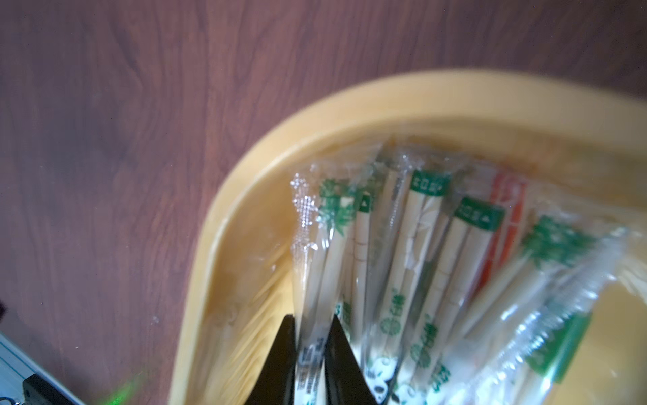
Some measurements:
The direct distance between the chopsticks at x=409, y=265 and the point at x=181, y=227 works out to 0.13 m.
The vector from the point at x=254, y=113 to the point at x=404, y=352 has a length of 0.11 m.
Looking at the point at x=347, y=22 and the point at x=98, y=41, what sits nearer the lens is the point at x=347, y=22.
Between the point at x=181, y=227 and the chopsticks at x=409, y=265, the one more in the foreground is the chopsticks at x=409, y=265.
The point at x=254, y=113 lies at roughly 0.10 m from the camera.
